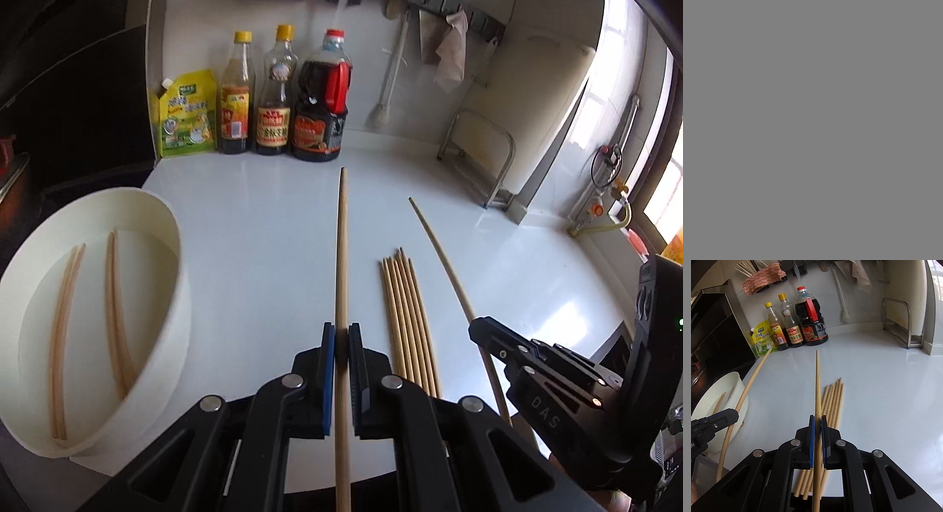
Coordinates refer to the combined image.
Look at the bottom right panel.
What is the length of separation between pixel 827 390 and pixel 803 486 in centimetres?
19.9

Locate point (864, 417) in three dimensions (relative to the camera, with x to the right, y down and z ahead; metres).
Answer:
(0.086, 0.056, 0.200)

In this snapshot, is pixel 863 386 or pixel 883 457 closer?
pixel 883 457

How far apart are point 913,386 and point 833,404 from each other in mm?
196

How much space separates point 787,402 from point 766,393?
0.303ft

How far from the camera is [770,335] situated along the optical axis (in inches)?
20.85

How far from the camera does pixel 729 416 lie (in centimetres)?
11.4

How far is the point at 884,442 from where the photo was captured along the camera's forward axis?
6.09 inches

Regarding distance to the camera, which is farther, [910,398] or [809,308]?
[809,308]

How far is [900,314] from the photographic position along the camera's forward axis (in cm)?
28.4

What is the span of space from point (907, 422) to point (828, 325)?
507 millimetres

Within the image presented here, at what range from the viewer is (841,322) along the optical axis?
0.494 meters

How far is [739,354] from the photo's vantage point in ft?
1.769

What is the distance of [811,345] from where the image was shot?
0.481 meters

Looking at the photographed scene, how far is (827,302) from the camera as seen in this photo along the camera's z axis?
0.435 meters

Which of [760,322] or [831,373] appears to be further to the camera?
[760,322]

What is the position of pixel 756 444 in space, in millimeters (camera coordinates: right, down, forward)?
(-131, 123, 209)
